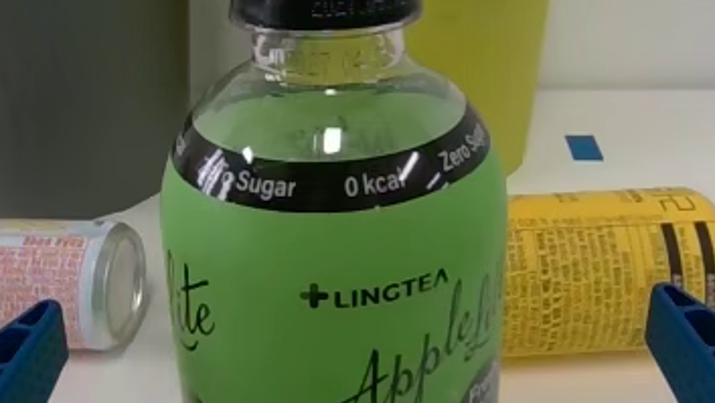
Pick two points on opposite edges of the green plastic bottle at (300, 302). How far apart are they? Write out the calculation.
Real span ≈ 5.7 cm
Edge pixels: (171, 302), (501, 302)
Apparent span = 501 − 171 = 330 px
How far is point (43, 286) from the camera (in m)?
0.31
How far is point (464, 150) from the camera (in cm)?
12.8
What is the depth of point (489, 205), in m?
0.13
